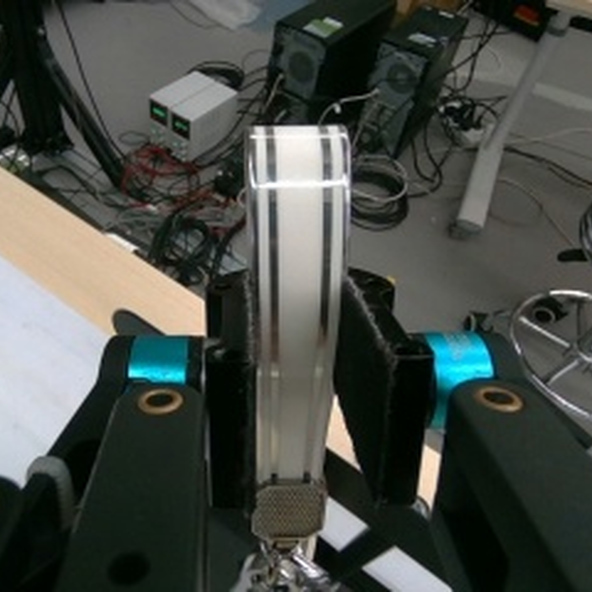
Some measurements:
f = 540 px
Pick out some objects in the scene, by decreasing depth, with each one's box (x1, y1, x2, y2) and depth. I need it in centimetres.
white power supply: [170, 81, 237, 160]; 146.1 cm
white power supply: [148, 72, 217, 148]; 145.4 cm
black computer tower: [358, 7, 469, 158]; 137.6 cm
black computer tower: [269, 0, 395, 123]; 136.2 cm

